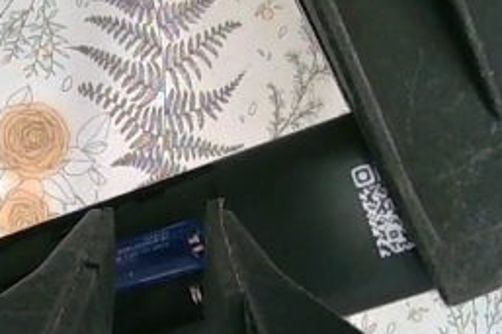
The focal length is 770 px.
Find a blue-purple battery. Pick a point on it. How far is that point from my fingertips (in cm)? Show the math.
Where the fingertips would meet: pixel (159, 224), depth ≈ 14.9 cm
Blue-purple battery: pixel (159, 254), depth ≈ 16.1 cm
Forward = object depth - fingertip depth = 16.1 - 14.9 = 1.2 cm
Right of the fingertips ≈ 0.0 cm
Down from the fingertips ≈ 0.8 cm
Straight-line distance = √(forward² + right² + down²) = √(1.2² + 0.0² + 0.8²) = 1.4 cm
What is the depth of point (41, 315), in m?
0.092
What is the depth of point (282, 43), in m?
0.459
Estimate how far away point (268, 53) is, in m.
0.454
